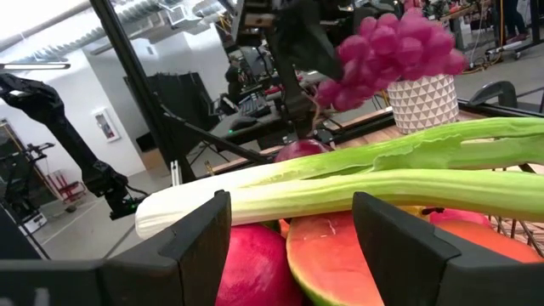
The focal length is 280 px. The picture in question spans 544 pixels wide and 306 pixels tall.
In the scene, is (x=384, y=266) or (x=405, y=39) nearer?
(x=384, y=266)

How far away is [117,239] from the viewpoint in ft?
10.749

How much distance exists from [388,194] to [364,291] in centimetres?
5.1

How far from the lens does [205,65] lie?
5314mm

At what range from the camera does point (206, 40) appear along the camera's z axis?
518.9 cm

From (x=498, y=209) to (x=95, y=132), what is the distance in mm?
6281

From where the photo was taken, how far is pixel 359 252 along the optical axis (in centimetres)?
14.9

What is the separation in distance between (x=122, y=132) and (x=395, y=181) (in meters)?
6.046

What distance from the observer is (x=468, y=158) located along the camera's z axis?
0.477ft

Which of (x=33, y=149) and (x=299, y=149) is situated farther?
(x=33, y=149)

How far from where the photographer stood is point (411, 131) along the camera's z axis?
62.0 cm

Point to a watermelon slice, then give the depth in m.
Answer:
(340,256), 0.151 m

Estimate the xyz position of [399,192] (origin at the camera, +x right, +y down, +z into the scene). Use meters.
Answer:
(0.068, 0.020, 0.145)

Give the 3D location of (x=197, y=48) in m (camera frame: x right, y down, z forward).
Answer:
(-1.403, -2.005, 5.221)

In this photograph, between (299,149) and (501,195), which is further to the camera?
(299,149)

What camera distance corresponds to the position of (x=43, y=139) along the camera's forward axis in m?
4.771

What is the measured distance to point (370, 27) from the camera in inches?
8.56

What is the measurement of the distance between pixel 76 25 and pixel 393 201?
19.636ft
